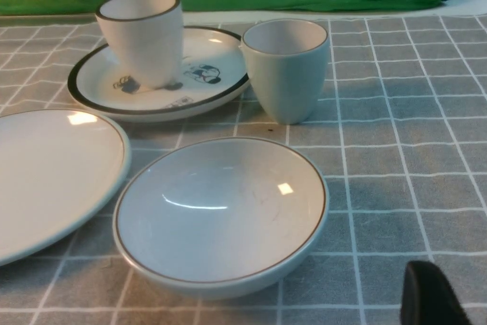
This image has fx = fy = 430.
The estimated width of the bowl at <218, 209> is 12.4 cm.
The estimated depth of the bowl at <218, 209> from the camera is 30.6 cm.
